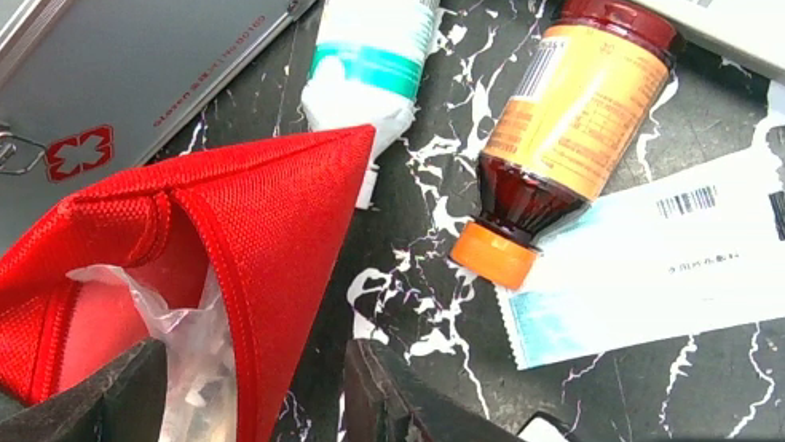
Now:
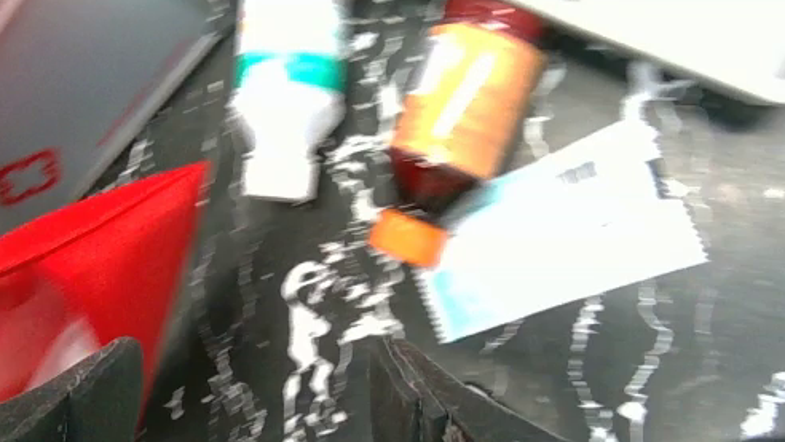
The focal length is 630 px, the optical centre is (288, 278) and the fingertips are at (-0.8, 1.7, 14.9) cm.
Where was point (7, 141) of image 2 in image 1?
[64, 114]
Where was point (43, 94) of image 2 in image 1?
[107, 68]
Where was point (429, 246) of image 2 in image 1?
[514, 264]
